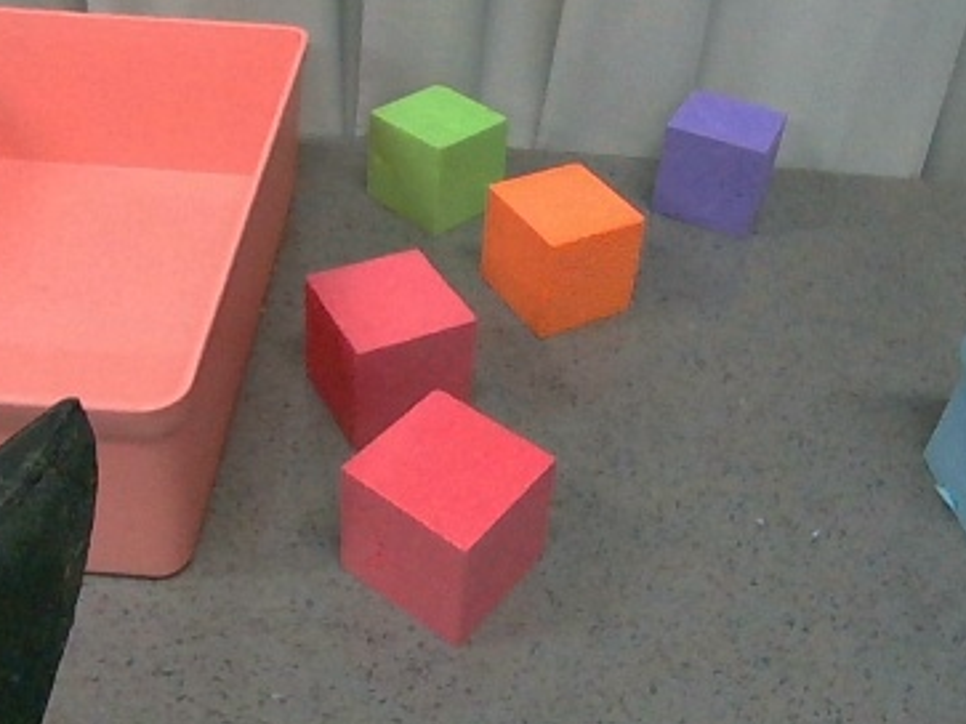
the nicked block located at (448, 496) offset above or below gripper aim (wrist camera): down by 20.3 centimeters
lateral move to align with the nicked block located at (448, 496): left by 0.2 centimeters
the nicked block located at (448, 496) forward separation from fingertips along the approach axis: 20.9 centimeters
